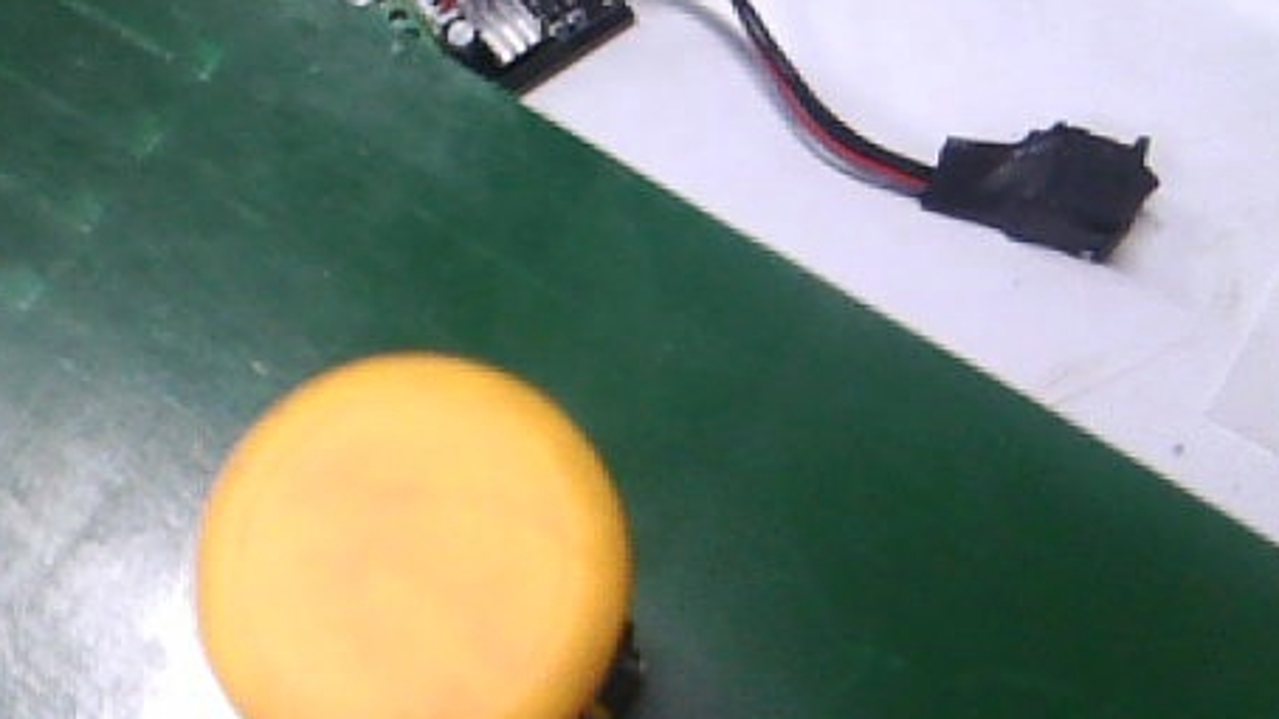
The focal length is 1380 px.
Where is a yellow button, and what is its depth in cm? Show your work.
Position in the image: (415, 545)
Opposite edges: (208, 506), (617, 642)
Span in pixels = √((617 − 208)² + (642 − 506)²) = 431 px
Physical span ≈ 4.1 cm
Depth = focal length × physical span ÷ span in pixels = 1380 × 4.1 ÷ 431 = 13.1 cm
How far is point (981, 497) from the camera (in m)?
0.19
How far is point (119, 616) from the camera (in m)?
0.19
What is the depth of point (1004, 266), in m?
0.28
